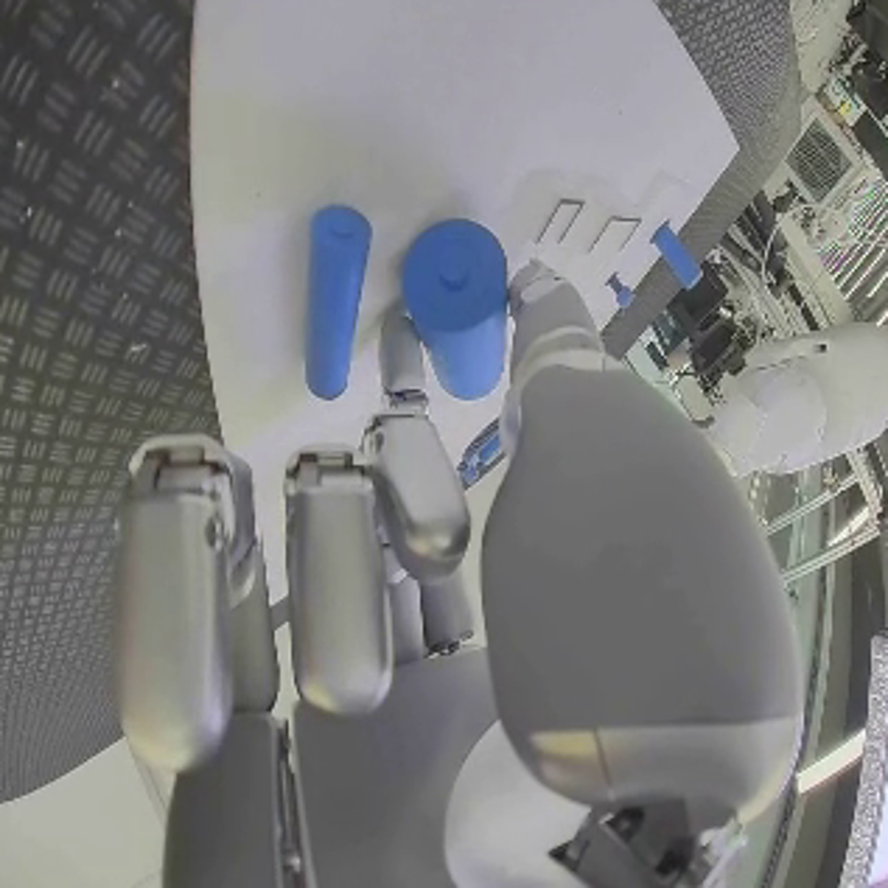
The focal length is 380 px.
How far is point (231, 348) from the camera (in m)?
0.092
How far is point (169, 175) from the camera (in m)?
0.053
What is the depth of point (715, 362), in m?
1.694
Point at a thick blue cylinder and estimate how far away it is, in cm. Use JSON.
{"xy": [343, 239], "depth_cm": 7.8}
